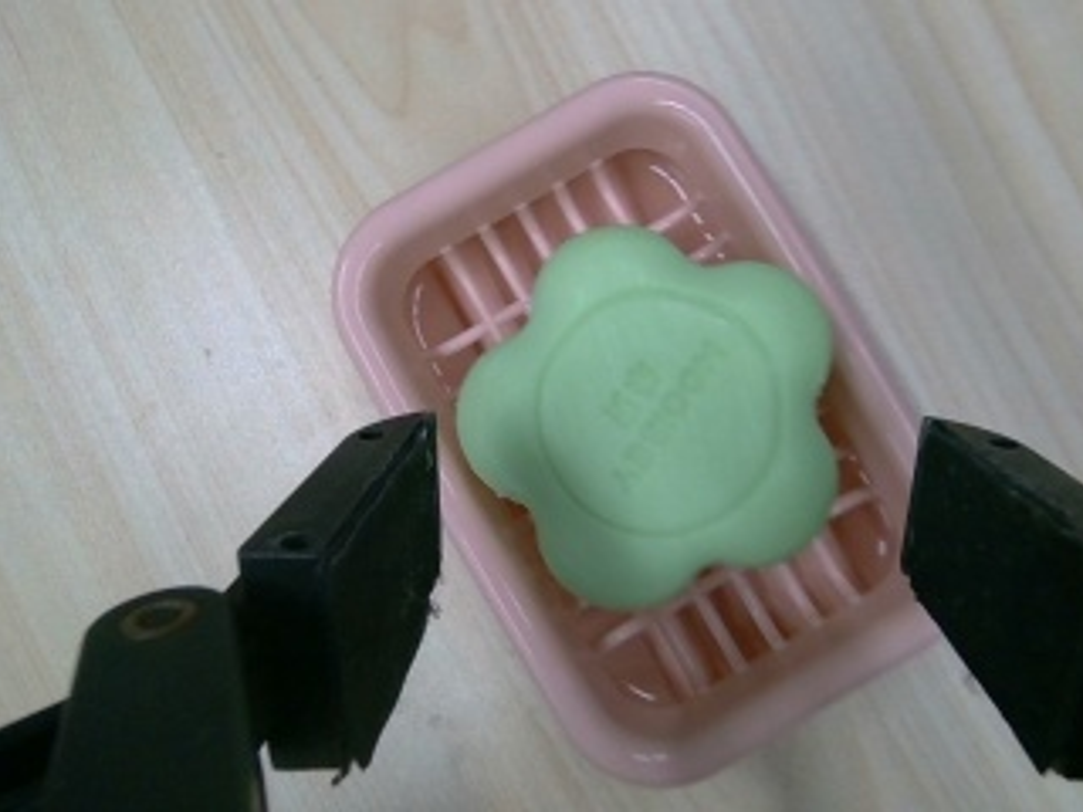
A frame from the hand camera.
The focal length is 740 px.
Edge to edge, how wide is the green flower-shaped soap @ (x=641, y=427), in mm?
Maybe 59 mm.
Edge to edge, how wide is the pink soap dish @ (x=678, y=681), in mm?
Maybe 86 mm.
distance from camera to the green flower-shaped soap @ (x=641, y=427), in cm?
I'd say 11.8 cm.
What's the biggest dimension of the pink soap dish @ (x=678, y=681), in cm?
Maybe 12.2 cm.
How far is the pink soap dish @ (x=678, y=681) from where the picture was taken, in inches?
The depth is 5.9 in.
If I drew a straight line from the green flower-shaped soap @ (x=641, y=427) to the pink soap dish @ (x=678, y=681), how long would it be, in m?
Roughly 0.062 m in a straight line.
